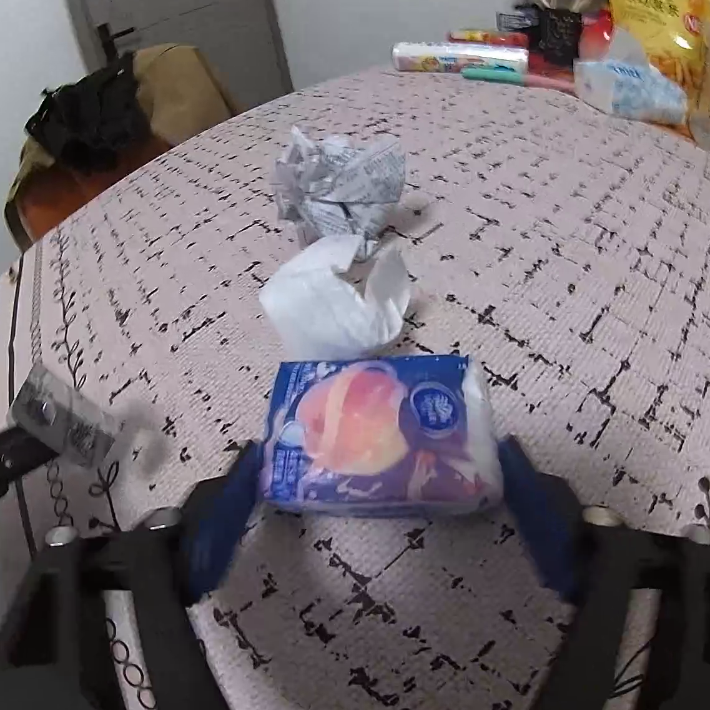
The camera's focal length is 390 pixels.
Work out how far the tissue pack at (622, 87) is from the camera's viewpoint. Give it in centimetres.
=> Somewhere near 29.8 centimetres.
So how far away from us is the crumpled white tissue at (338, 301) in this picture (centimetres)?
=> That's 13.1 centimetres.
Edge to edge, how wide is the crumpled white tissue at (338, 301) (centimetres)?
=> That'd be about 5.6 centimetres.
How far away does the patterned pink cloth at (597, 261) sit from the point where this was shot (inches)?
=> I'd estimate 7.0 inches.
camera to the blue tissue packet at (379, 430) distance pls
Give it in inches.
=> Close to 4.4 inches.
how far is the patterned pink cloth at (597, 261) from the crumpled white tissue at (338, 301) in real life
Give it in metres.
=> About 0.142 metres.
